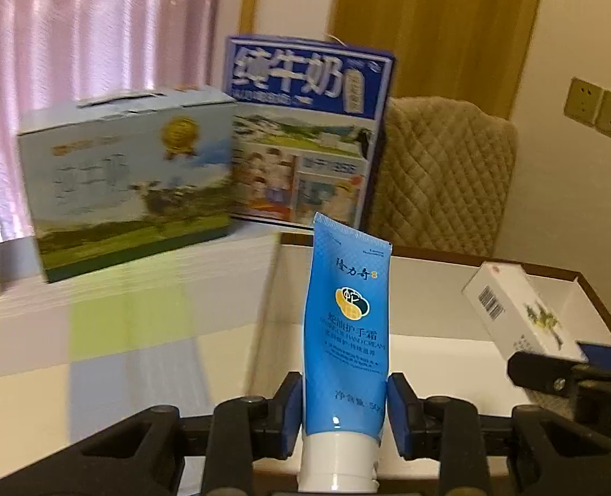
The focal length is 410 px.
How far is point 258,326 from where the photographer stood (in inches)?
11.08

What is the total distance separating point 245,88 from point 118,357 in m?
0.377

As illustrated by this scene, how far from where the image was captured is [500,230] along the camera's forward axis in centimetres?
94.4

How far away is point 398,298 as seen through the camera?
1.392 feet

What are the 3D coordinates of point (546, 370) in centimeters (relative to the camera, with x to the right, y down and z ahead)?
(11.1, 5.6, 15.8)

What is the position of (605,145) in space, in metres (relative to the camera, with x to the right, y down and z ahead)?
(0.597, -0.225, 0.649)

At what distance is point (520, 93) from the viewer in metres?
0.818

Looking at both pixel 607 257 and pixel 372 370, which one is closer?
pixel 372 370

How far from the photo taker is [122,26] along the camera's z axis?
1092mm

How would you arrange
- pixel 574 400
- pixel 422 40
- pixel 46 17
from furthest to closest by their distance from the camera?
1. pixel 46 17
2. pixel 422 40
3. pixel 574 400

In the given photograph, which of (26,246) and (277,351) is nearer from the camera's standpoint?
(277,351)

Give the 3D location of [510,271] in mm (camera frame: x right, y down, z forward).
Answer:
(120, 12, 218)

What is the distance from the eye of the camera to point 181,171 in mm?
498

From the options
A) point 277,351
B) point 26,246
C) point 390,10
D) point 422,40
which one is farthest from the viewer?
point 422,40

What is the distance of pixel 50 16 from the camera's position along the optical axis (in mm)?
966

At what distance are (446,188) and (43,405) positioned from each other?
776 mm

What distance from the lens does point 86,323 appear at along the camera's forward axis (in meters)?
0.417

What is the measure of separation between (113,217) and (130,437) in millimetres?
448

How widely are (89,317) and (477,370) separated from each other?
1.470ft

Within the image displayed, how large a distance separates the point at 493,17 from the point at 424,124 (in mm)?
303

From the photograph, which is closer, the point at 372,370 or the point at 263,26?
the point at 372,370

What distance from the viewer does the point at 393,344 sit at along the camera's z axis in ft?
1.446

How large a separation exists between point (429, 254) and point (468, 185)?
0.499 m
